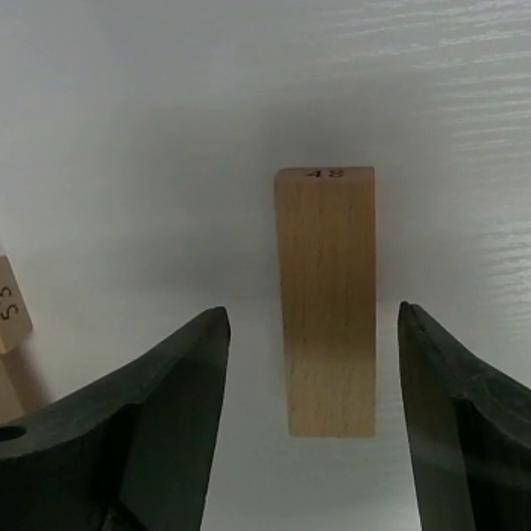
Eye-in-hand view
Can the hand, opened 0.05 metres, get around the block at (325,204)? Write 1 for yes and 0 for no.
=> 1
What's the camera's distance to the block at (325,204) (metres)?
=> About 0.146 metres
